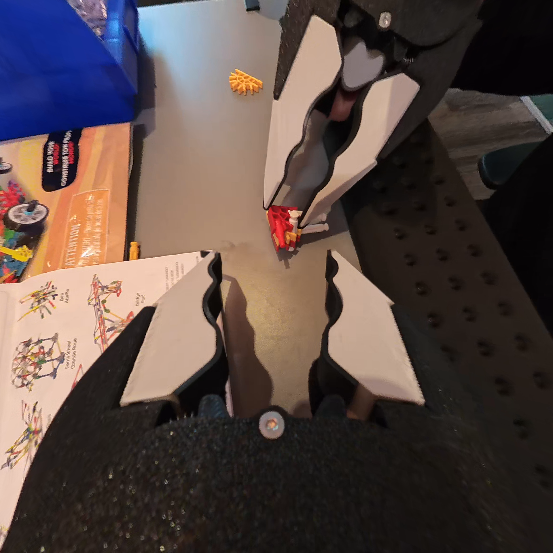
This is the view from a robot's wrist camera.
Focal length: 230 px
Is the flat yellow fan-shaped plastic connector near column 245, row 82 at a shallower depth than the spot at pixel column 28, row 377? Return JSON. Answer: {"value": false}
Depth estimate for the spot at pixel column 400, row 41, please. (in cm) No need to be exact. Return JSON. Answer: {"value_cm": 12}
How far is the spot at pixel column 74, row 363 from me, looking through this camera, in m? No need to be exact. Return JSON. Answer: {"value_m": 0.15}
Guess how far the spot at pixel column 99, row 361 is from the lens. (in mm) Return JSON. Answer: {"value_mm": 69}
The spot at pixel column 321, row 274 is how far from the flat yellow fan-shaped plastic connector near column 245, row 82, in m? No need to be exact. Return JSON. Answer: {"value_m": 0.23}
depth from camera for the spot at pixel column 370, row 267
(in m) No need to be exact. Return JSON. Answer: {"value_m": 0.17}
